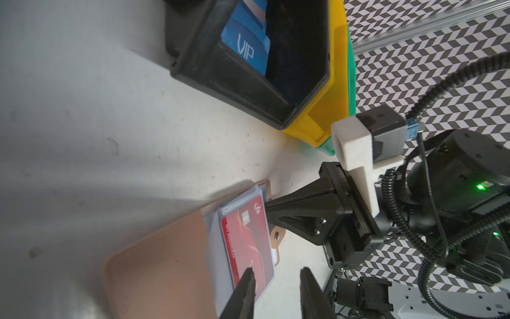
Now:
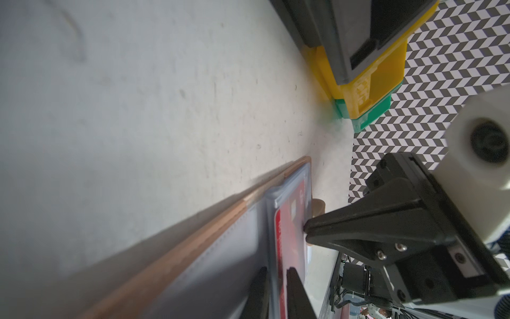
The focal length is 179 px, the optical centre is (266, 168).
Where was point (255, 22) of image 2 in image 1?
[206, 110]
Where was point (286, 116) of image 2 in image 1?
[238, 155]
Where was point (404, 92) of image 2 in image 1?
hidden
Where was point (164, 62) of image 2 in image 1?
[151, 145]
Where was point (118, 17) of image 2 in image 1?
[133, 135]
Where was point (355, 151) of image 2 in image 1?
hidden
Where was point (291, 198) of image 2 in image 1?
[242, 208]
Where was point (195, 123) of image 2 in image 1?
[167, 169]
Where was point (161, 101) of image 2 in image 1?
[149, 162]
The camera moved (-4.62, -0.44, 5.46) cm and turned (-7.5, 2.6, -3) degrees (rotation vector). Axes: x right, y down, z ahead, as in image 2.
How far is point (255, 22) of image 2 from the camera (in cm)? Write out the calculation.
In image 1: (206, 110)
Lens distortion: small, but non-square pixels can throw off triangulation
Estimated depth: about 7.7 cm
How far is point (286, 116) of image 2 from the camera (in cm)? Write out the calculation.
In image 1: (238, 155)
Lens distortion: small
Without the rotation = (238, 155) rotated by (7.5, -2.6, 3) degrees = (230, 129)
Shift in x = 230 - 286 = -56 px
Pixels from centre = 230 - 266 = -36 px
Depth = (focal length * move right - pixels from centre * move ahead) / shift = (179 * (-4.62) - (-36) * 5.46) / (-56) = (-826.98 - (-196.56)) / (-56) = -630.42 / (-56) = 11.3 cm
